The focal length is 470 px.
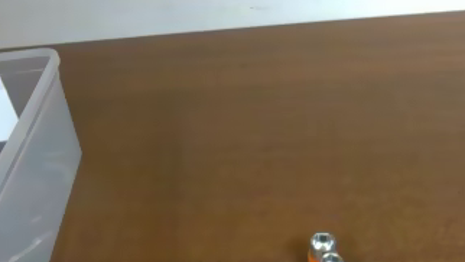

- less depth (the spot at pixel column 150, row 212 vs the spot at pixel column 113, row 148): The spot at pixel column 150, row 212
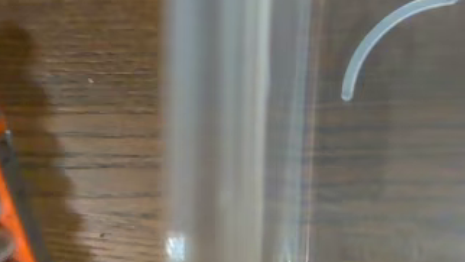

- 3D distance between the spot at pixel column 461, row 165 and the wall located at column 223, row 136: 2.7 in
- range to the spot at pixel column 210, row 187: 5.7 in
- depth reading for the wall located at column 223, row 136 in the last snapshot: 5.5 in
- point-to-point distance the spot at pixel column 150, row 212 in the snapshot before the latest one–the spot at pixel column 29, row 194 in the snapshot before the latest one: 3.6 in
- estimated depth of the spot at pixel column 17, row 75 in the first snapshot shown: 15.1 in
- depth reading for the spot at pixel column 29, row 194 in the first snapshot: 11.8 in
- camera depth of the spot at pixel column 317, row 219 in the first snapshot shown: 12.8 in
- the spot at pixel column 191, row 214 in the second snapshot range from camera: 5.8 in
